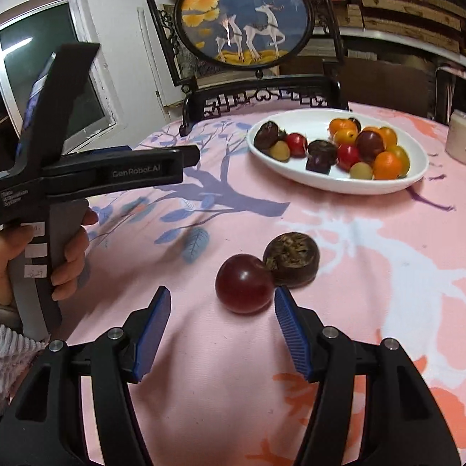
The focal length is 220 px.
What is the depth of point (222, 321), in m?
0.142
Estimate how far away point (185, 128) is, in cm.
46.0
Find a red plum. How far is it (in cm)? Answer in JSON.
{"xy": [244, 283], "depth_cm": 12.7}
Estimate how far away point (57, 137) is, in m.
0.087
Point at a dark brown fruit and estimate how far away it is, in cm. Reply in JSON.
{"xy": [293, 259], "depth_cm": 14.2}
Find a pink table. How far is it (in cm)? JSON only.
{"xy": [371, 305], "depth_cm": 12.2}
